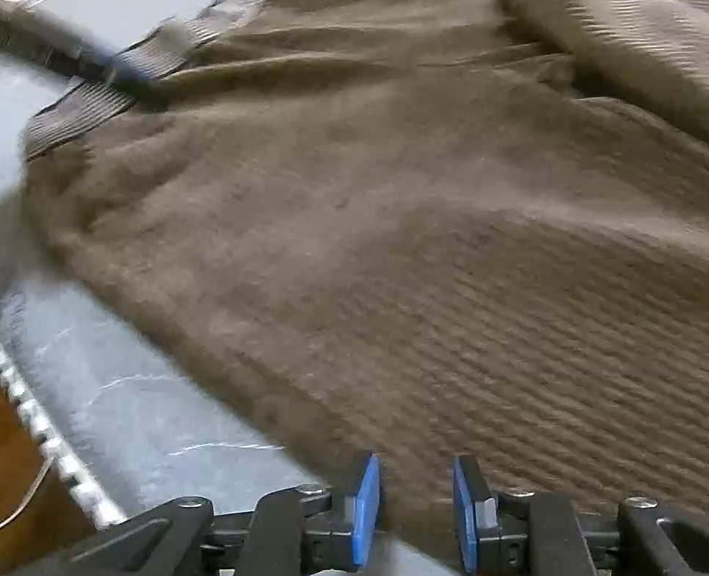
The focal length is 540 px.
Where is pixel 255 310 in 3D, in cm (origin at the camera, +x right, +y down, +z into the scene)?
(-4.3, 0.9, 23.6)

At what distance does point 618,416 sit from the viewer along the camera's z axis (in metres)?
0.176

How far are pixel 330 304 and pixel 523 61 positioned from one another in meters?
0.218

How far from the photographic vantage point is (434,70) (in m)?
0.337

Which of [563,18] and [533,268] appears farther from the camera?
[563,18]

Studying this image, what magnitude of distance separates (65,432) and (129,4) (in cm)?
63.7

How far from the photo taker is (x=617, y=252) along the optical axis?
22.2cm

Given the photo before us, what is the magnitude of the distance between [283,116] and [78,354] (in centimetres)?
18.9

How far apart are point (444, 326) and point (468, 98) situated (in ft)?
0.541

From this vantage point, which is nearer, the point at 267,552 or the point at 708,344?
the point at 267,552

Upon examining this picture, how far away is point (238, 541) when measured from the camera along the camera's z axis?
0.084 metres

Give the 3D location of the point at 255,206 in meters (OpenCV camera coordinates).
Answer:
(-0.052, -0.043, 0.283)

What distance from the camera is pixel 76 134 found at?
348 millimetres

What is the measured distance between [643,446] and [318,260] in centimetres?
15.9

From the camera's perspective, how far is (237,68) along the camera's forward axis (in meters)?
0.357

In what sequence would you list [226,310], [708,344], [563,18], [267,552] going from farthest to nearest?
1. [563,18]
2. [226,310]
3. [708,344]
4. [267,552]

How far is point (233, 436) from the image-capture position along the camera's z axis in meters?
0.198

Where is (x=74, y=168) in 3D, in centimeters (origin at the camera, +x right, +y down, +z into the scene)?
(-19.1, -8.5, 33.1)

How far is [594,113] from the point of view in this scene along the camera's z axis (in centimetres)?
27.7

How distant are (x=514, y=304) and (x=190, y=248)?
0.162 m

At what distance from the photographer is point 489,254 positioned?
235 millimetres

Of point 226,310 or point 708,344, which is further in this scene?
point 226,310

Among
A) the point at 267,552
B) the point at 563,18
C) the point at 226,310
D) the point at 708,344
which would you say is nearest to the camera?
the point at 267,552
